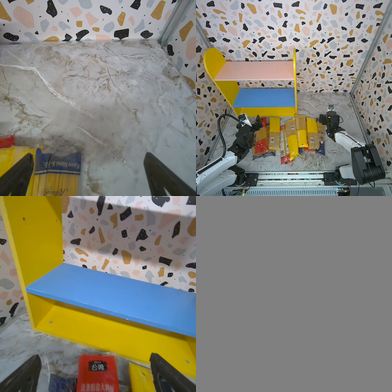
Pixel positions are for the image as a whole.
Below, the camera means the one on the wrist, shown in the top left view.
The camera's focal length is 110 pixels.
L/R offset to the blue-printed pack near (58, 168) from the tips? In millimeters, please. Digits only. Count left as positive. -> 42
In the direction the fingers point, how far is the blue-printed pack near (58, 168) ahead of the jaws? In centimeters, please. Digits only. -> 3.8
